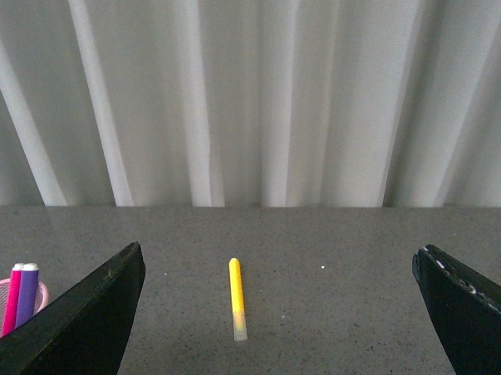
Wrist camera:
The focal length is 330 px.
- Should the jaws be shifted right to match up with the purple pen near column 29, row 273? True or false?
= false
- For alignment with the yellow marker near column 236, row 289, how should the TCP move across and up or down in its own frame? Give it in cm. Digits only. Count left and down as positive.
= (2.3, 28.0)
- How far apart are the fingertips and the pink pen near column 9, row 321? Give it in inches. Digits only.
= 14.1
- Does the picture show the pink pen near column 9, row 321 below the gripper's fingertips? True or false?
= true
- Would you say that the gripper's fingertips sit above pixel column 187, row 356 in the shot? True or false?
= true
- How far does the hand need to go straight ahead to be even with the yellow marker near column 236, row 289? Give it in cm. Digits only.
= 23.4
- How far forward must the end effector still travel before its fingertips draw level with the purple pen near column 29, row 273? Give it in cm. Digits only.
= 17.1
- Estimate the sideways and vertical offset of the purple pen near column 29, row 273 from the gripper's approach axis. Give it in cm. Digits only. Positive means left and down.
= (23.6, 18.7)
